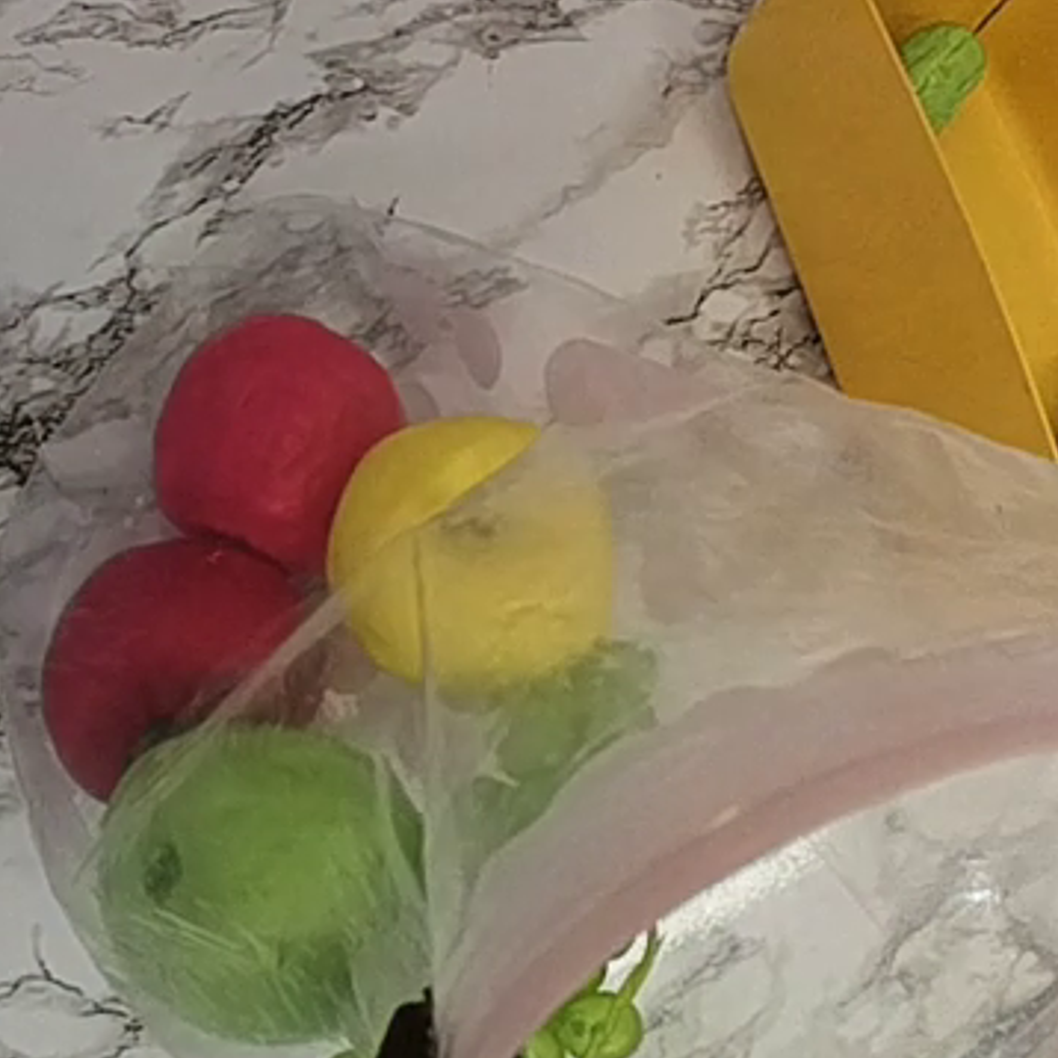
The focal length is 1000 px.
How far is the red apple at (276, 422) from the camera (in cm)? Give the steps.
Actual span ≈ 6.6 cm
Edges: (215, 534), (328, 329)
Span in pixels = √((328 - 215)² + (534 - 329)²) = 234 px
Distance from the camera = focal length · actual span / span in pixels = 1000 · 6.6 / 234 = 28.2 cm
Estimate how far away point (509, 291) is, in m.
0.36
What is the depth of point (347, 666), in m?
0.23
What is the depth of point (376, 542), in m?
0.24
